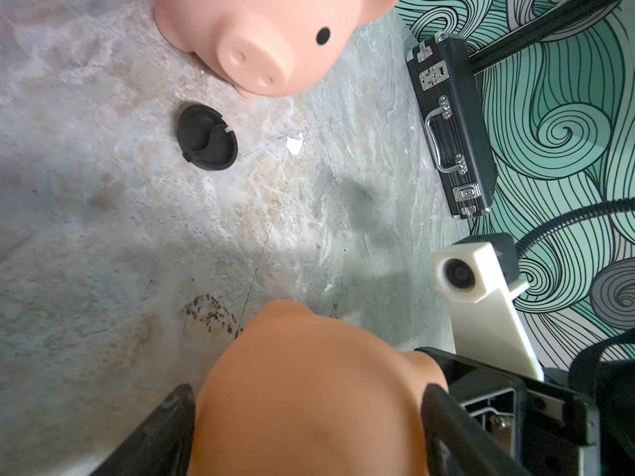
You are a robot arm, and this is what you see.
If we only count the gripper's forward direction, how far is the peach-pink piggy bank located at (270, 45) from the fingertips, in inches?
I'd say 3.3 inches.

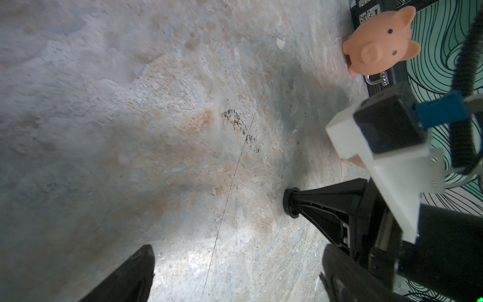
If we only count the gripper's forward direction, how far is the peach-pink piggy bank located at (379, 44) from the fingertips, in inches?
I'd say 12.2 inches.

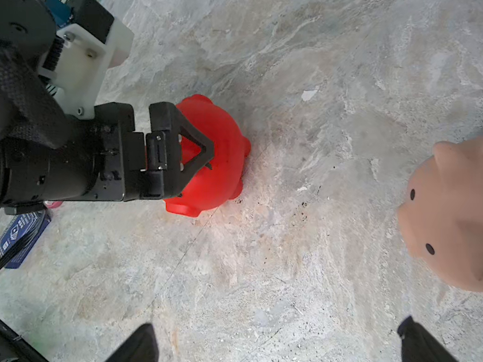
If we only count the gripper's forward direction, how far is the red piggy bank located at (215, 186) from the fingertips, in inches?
I'd say 8.8 inches.

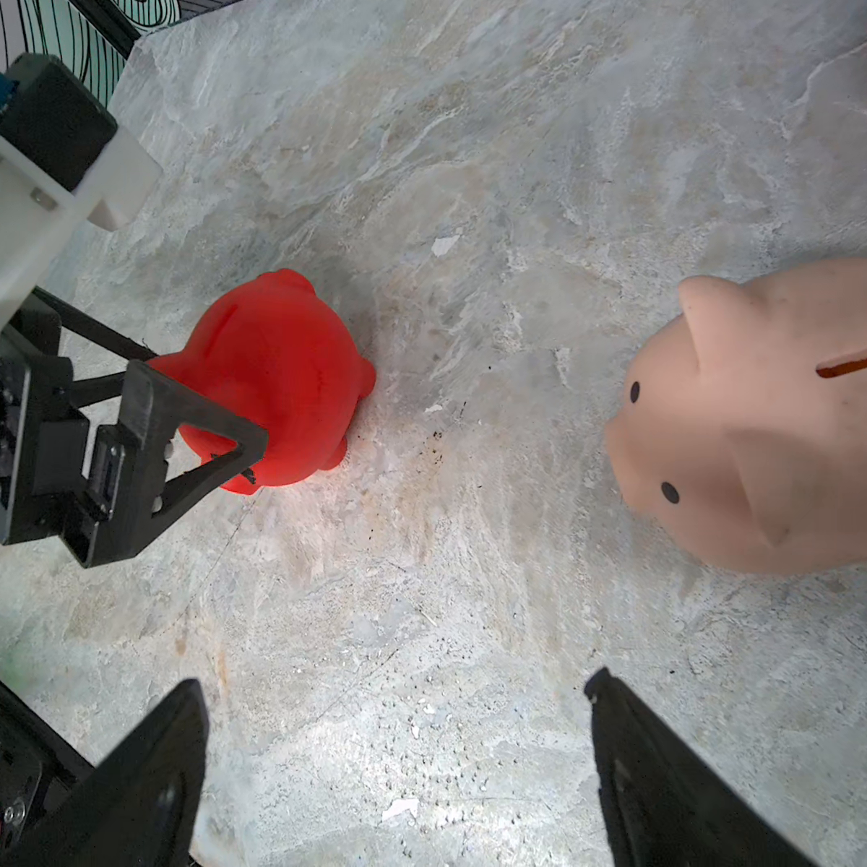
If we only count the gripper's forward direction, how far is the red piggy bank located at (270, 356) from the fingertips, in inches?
I'd say 7.6 inches.

